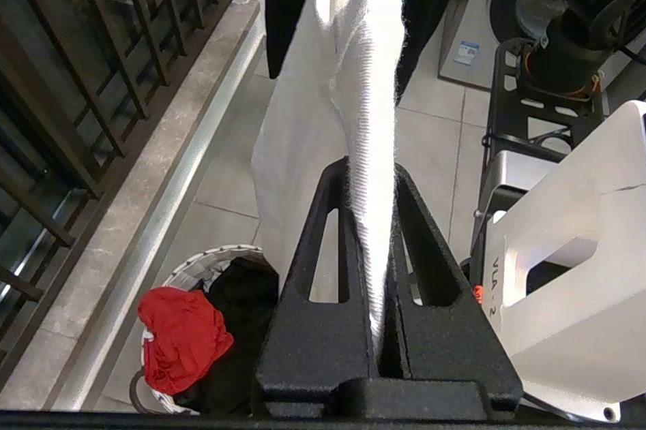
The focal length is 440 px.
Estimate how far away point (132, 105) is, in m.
1.130
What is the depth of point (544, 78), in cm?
59.2
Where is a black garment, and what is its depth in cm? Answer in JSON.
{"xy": [243, 292], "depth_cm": 95.6}
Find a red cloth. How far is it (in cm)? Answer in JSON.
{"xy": [179, 316], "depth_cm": 88.7}
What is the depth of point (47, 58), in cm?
85.4
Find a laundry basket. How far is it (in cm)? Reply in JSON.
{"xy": [197, 272], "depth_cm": 102.3}
